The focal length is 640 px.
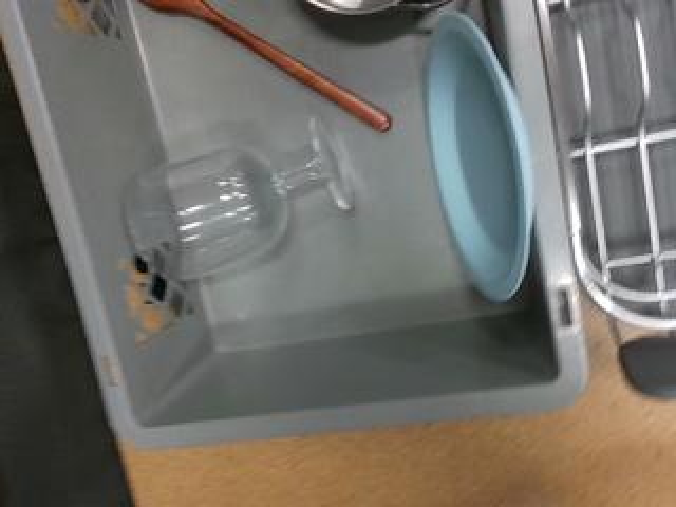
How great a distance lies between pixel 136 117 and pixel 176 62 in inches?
2.05

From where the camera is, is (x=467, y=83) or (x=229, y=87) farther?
(x=229, y=87)

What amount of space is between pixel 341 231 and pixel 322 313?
68 millimetres

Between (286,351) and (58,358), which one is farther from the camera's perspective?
(58,358)

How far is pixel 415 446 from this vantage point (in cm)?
55.8

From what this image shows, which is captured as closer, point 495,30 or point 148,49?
point 495,30

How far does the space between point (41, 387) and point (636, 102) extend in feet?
1.686

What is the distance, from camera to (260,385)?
44.9 cm

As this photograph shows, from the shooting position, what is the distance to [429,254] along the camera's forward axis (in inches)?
18.65

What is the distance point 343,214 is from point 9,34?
0.242 m

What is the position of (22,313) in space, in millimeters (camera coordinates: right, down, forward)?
(-278, 52, 554)

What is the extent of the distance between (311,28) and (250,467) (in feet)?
1.274

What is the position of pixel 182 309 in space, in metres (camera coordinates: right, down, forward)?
(-0.127, 0.044, 0.496)

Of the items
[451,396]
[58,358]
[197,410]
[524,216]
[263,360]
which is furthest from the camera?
[58,358]

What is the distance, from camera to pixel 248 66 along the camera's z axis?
1.561 feet

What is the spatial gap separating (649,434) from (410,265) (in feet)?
0.768

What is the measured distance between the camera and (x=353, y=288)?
1.618ft

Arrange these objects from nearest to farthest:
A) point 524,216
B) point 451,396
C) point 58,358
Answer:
point 524,216
point 451,396
point 58,358

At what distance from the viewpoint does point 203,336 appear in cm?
51.8

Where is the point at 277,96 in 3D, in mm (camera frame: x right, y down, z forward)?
(-52, -115, 475)

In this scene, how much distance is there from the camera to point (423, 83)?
45.0cm

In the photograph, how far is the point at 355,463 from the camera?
57.4 centimetres

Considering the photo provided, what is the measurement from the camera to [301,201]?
0.488m
